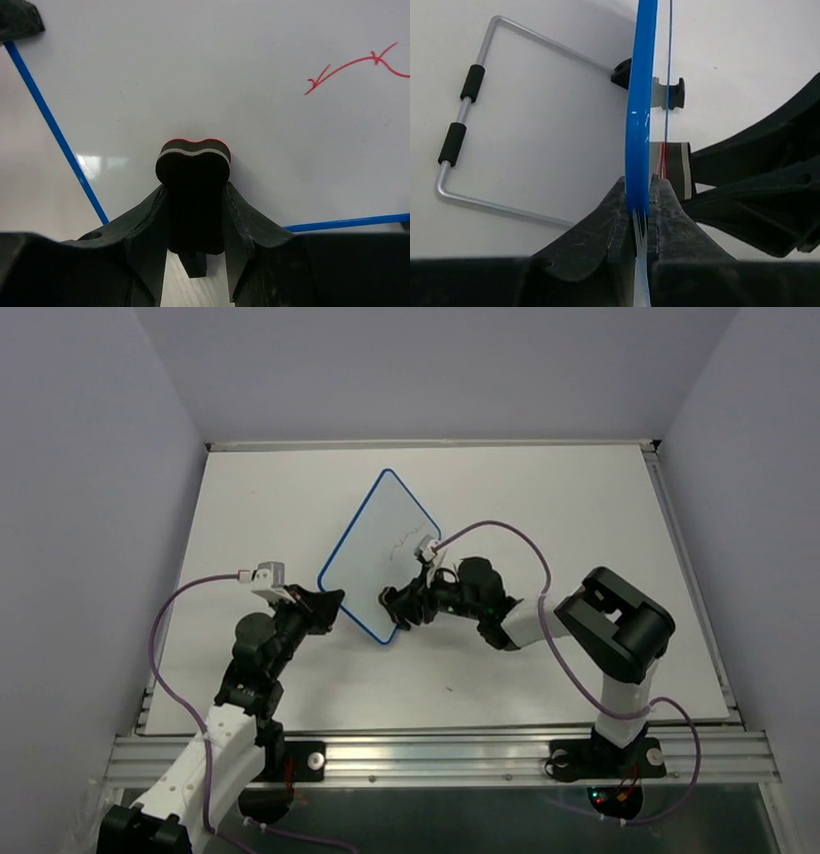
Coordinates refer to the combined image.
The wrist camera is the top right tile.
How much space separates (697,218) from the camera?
0.837 feet

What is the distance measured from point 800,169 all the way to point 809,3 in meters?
0.643

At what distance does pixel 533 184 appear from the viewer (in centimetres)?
28.3

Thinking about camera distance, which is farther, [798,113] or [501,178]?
[501,178]

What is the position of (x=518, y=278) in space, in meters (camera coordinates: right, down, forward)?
(-0.009, 0.011, 0.038)

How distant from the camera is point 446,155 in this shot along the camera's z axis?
0.848ft

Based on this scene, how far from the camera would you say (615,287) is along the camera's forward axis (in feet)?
0.260

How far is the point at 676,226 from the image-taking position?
96 mm

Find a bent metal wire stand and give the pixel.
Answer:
(453, 144)

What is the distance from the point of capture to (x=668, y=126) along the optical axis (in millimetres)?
378

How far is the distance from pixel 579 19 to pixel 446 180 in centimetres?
19.5

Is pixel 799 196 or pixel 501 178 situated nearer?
pixel 799 196

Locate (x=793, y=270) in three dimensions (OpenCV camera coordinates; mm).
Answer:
(15, 10, 32)

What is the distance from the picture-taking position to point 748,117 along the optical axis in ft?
1.498

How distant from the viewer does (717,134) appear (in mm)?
412

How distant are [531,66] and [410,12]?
3.43 inches

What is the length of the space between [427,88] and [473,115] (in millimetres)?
32
